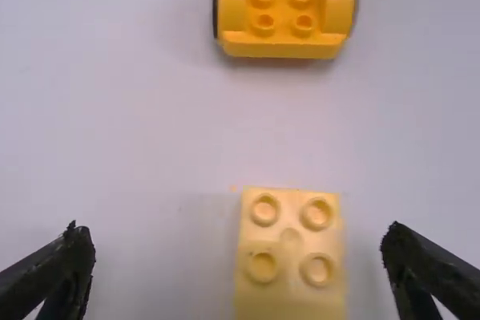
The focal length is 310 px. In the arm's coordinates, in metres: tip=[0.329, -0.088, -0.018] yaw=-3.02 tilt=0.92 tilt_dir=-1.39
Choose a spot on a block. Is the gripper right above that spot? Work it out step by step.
Block: at (289, 256)
Spot straight below the gripper: (232, 244)
Offset right in the picture ≈ 0.017 m
Offset up in the picture ≈ -0.003 m
Picture right, in the arm's axes = (cos(yaw), sin(yaw)) = (cos(-3.02), sin(-3.02)) = (-0.993, -0.121)
Picture up, in the arm's axes = (-sin(yaw), cos(yaw)) = (0.121, -0.993)
Move = offset right * picture right + offset up * picture up = 0.017 * (-0.993, -0.121) + (-0.003) * (0.121, -0.993) = (-0.017, 0.001) m
Target = tip + move = (0.329, -0.088) + (-0.017, 0.001) = (0.312, -0.087) m
Length of the move = sqrt((-0.017)^2 + 0.001^2) = 0.017 m
Lined up (within 0.02 m)? 0.017 < 0.02, so yes
